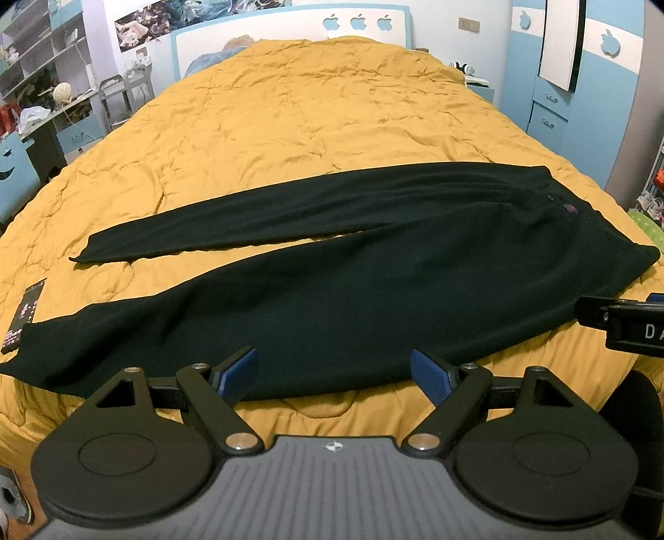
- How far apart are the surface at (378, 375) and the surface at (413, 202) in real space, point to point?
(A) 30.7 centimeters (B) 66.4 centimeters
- (A) 30.7 centimeters
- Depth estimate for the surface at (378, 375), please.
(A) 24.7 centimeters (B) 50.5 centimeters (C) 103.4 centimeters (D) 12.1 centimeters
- (A) 24.7 centimeters
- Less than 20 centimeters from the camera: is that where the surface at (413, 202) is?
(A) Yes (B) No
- (B) No
